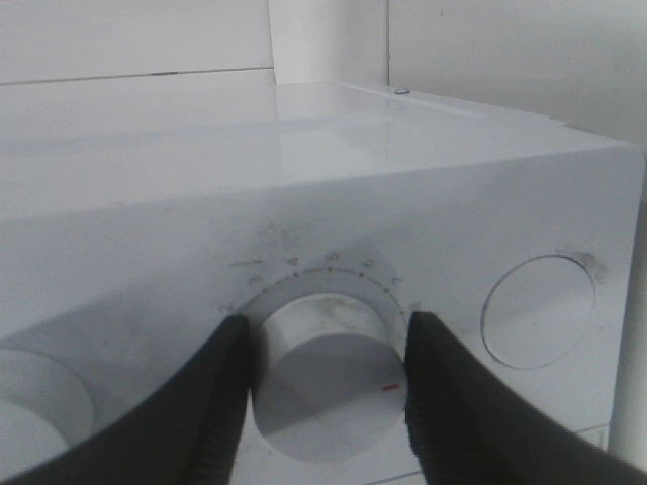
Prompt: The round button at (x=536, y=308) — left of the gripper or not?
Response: No

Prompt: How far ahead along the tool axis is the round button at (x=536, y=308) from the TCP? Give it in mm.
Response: 18

